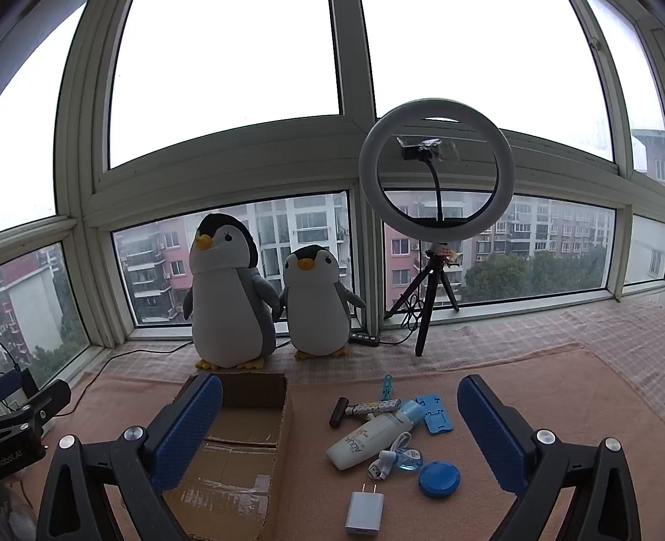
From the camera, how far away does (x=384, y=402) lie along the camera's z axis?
0.355 meters

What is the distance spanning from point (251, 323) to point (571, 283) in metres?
0.924

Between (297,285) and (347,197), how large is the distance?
21.4 cm

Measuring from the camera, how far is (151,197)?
0.510 meters

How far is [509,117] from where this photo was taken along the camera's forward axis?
515 mm

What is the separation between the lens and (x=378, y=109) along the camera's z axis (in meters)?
0.512

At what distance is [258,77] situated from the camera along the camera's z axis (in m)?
0.482

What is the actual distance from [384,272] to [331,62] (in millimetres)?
486

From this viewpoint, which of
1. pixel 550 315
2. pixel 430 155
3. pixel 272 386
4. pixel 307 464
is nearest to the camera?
pixel 307 464

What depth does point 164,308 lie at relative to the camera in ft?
2.171

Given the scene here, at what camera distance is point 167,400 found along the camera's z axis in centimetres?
40.7

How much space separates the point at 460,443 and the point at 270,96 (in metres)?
0.698

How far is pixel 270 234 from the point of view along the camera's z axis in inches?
23.73

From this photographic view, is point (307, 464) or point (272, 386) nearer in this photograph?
point (307, 464)

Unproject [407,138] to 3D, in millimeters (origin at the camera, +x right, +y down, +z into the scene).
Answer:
(139, -252, 476)

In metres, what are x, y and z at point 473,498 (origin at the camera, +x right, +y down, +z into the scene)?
(0.159, 0.252, 0.205)

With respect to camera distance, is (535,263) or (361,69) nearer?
(361,69)

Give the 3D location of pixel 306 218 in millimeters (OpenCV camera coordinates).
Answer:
(-56, -113, 594)

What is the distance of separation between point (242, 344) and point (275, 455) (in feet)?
0.941

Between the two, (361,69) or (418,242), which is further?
(418,242)

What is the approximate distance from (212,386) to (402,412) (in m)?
0.313

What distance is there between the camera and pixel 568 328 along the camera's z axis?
19.97 inches

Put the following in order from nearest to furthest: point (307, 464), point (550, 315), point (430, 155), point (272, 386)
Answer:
point (307, 464), point (272, 386), point (430, 155), point (550, 315)
